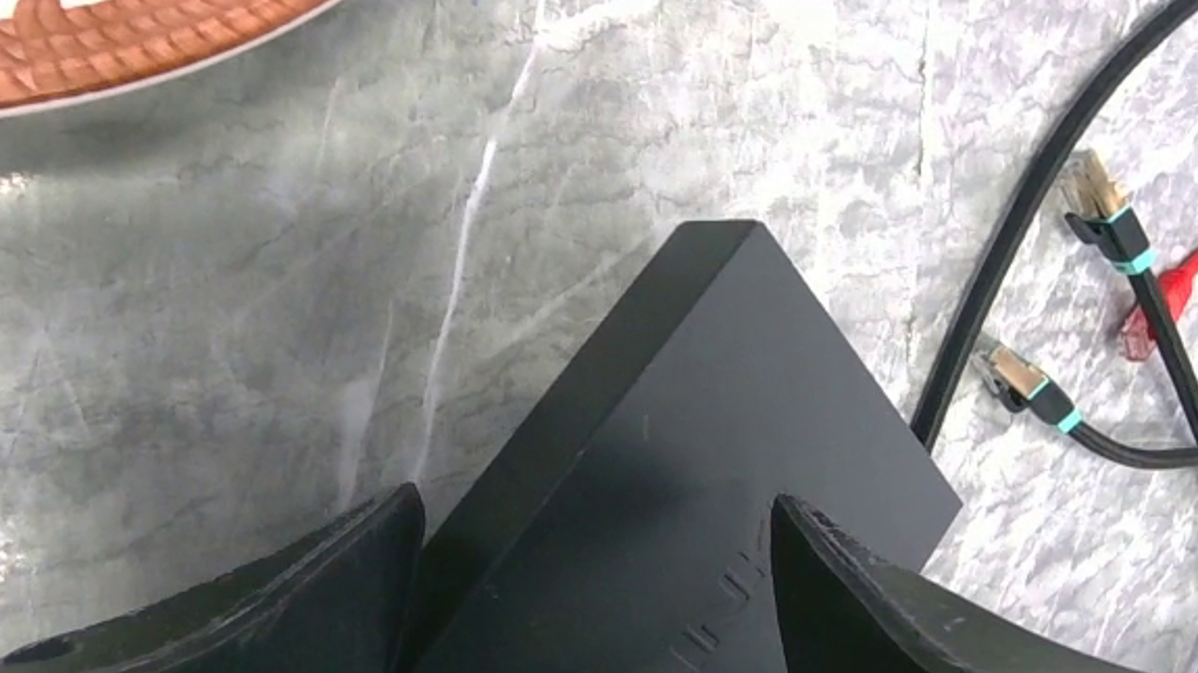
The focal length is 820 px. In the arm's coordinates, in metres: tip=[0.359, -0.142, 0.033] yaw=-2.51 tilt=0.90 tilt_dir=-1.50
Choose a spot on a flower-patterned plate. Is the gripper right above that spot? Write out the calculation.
Flower-patterned plate: pixel (80, 1)
Going straight down, the gripper lands at: (589, 510)
Error right in the image: about -0.073 m
Error up in the image: about 0.072 m
Image right, in the arm's axes = (cos(yaw), sin(yaw)) = (cos(-2.51), sin(-2.51)) = (-0.807, -0.590)
Image up, in the arm's axes = (-sin(yaw), cos(yaw)) = (0.590, -0.807)
Move = error right * image right + error up * image up = -0.073 * (-0.807, -0.590) + 0.072 * (0.590, -0.807) = (0.101, -0.015) m
Target = tip + move = (0.359, -0.142) + (0.101, -0.015) = (0.460, -0.157) m
Length of the move = sqrt(0.101^2 + (-0.015)^2) = 0.102 m
Lined up (within 0.02 m)? 0.102 >= 0.02, so no
